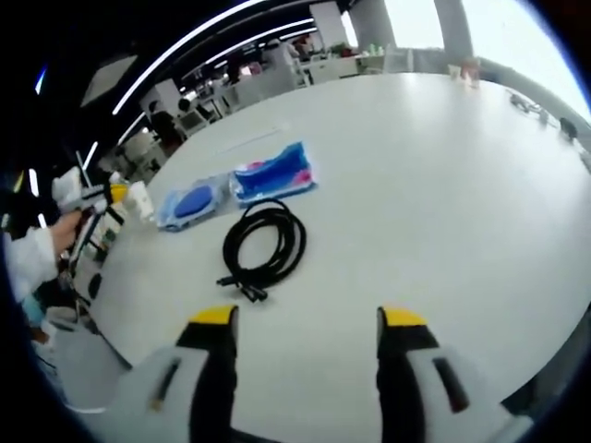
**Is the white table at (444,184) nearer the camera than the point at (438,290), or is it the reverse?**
The point at (438,290)

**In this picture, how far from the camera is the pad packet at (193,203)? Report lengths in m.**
0.343 metres

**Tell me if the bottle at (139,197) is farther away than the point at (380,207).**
Yes

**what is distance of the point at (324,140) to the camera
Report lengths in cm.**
35.1 centimetres

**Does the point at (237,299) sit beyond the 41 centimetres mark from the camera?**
No

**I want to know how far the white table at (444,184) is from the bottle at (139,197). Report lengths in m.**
0.545 metres

